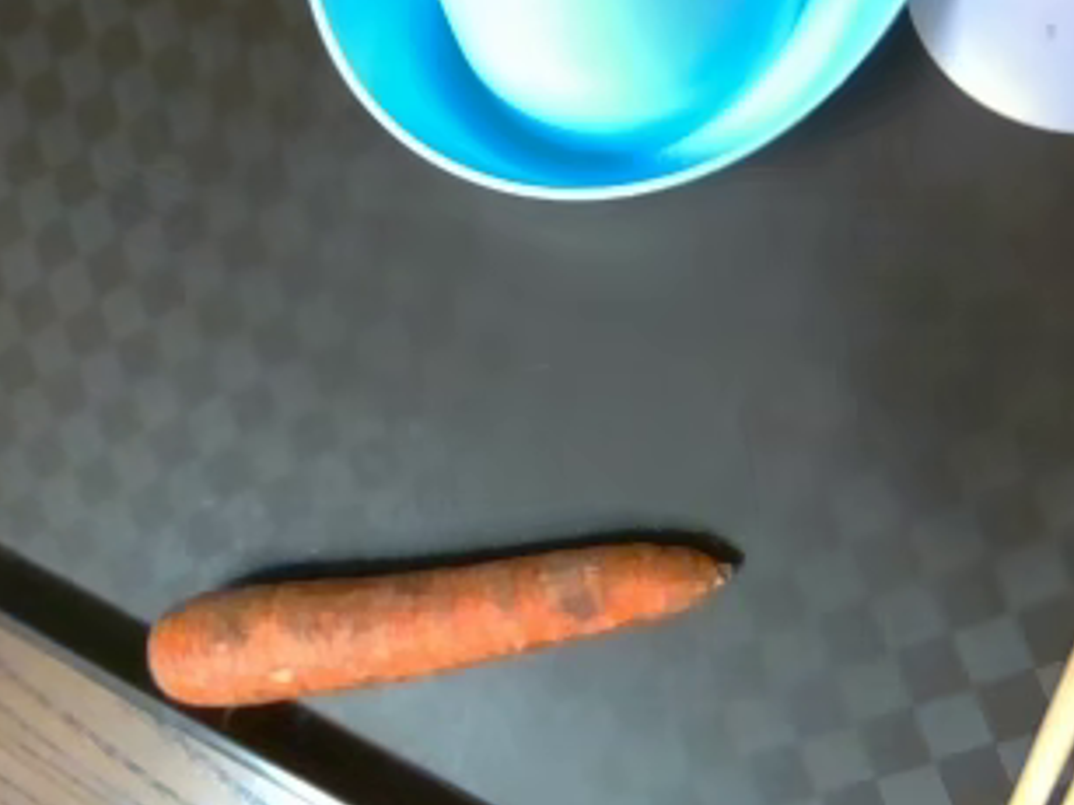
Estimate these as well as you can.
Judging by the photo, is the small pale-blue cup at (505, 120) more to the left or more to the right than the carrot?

Right.

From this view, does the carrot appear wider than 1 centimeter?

Yes.

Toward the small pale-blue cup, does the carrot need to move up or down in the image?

Up.

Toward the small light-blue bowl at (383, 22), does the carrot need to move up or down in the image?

Up.

